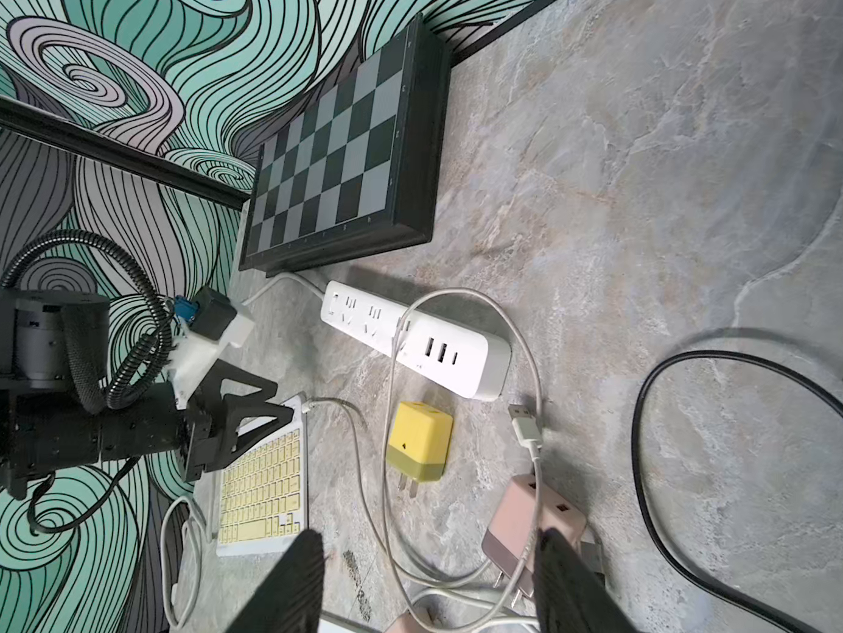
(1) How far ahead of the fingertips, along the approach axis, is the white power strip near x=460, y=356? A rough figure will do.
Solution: Roughly 17 cm
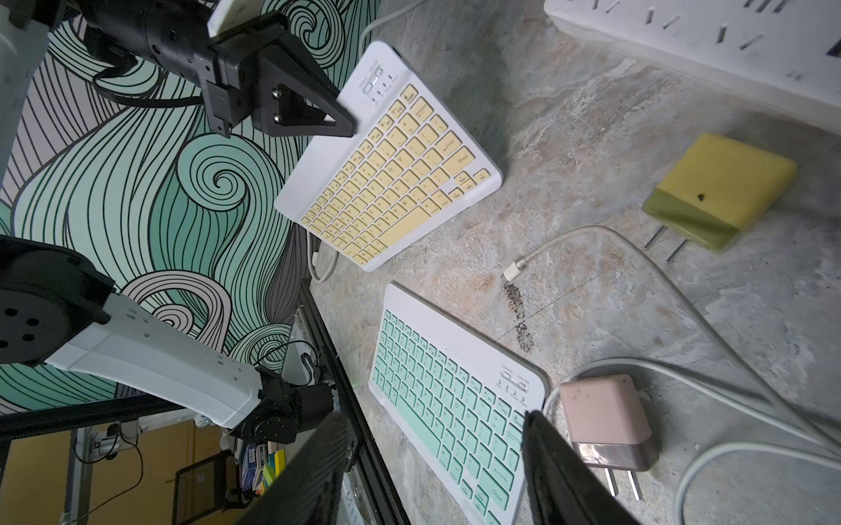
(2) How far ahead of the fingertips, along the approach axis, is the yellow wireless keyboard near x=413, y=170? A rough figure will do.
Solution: Roughly 23 cm
